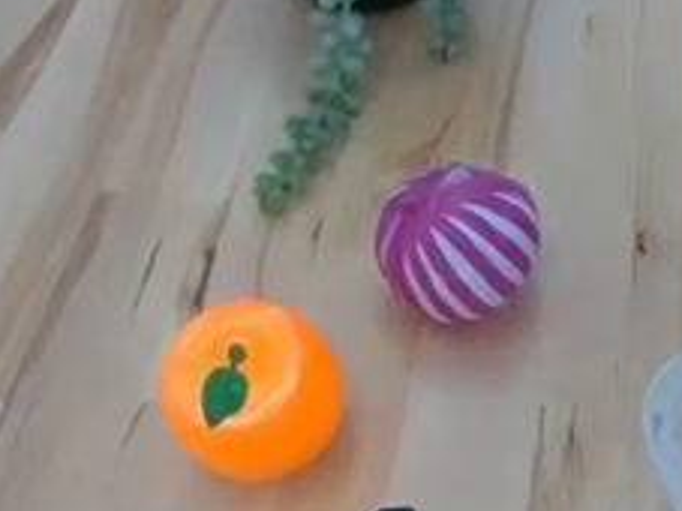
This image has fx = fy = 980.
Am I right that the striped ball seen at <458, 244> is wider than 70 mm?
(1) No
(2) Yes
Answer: (1) No
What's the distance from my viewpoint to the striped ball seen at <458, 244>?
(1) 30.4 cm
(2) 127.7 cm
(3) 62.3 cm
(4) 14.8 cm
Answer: (1) 30.4 cm
